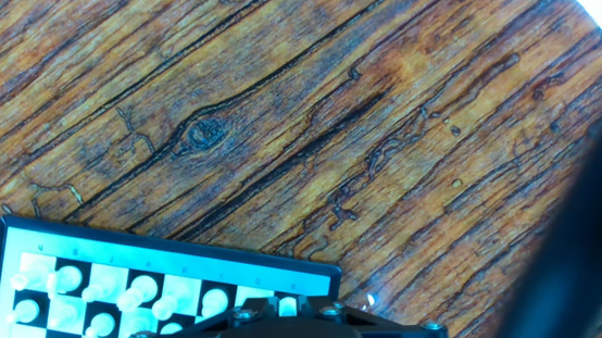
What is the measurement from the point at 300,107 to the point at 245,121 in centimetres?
3.7

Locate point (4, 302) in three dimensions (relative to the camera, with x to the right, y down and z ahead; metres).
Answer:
(-0.183, 0.083, 0.299)

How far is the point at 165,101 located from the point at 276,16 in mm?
89

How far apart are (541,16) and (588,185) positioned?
110 mm

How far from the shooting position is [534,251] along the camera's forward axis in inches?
12.40

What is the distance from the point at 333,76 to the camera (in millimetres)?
315

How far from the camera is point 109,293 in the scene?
297mm

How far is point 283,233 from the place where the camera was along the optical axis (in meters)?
0.316

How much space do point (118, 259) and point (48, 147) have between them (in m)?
0.088

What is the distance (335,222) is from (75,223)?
6.61 inches

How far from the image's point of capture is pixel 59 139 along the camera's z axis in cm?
31.5

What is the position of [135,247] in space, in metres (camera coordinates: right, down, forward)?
(-0.102, 0.048, 0.300)

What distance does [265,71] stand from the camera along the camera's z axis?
31.5 centimetres

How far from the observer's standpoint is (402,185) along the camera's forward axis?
0.315m

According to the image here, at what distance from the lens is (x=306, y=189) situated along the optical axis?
0.316 meters

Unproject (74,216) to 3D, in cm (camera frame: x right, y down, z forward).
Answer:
(-14.7, 3.1, 31.5)

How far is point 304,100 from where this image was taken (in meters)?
0.315

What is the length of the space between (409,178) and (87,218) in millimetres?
209
